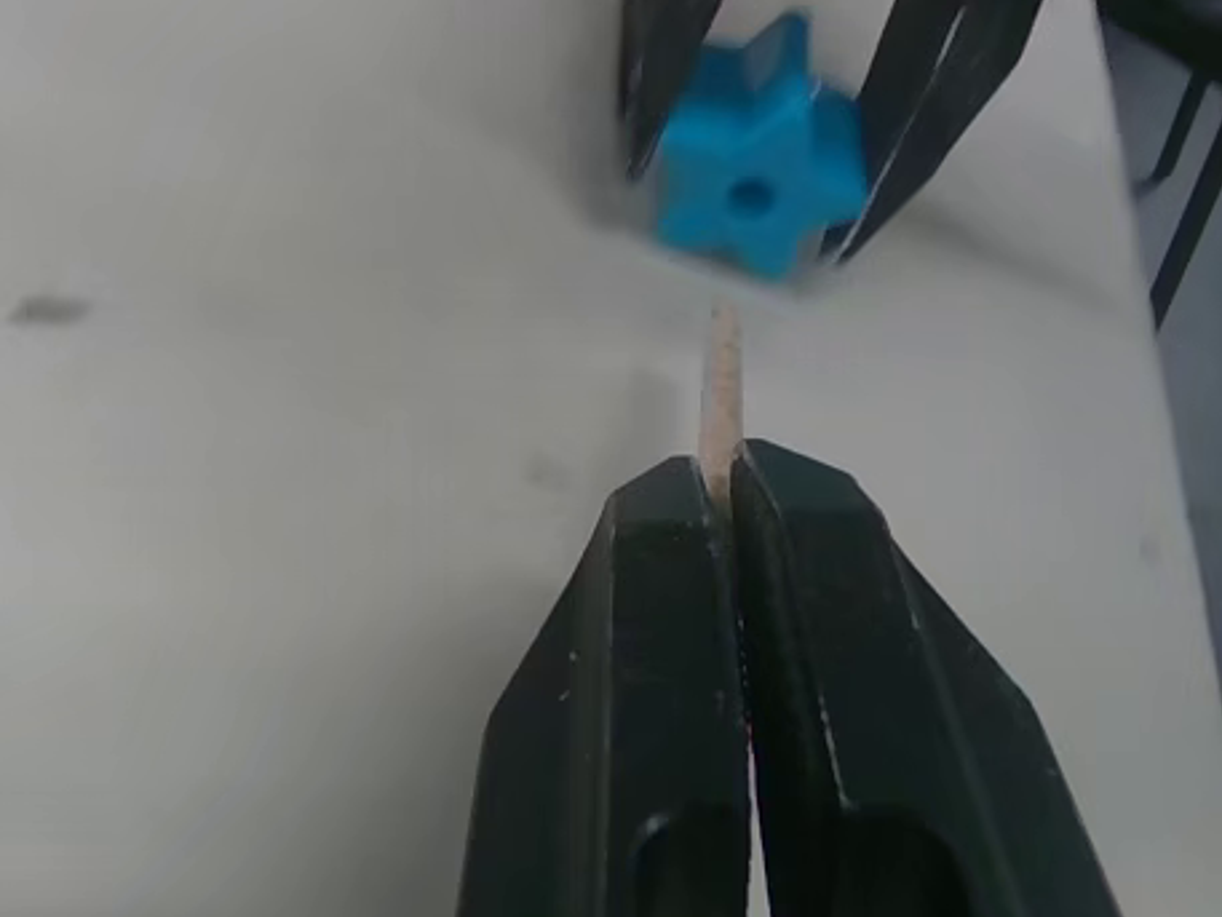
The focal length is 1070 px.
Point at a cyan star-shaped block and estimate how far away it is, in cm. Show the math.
Position in the image: (760, 156)
Endpoints: (758, 270), (767, 27)
Apparent span = √((767 − 758)² + (270 − 27)²) = 243 px
Physical span ≈ 3.8 cm
Depth = focal length × physical span ÷ apparent span = 1070 × 3.8 ÷ 243 = 16.7 cm
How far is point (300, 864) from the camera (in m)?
0.10
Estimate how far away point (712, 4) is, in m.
0.15
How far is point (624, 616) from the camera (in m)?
0.07
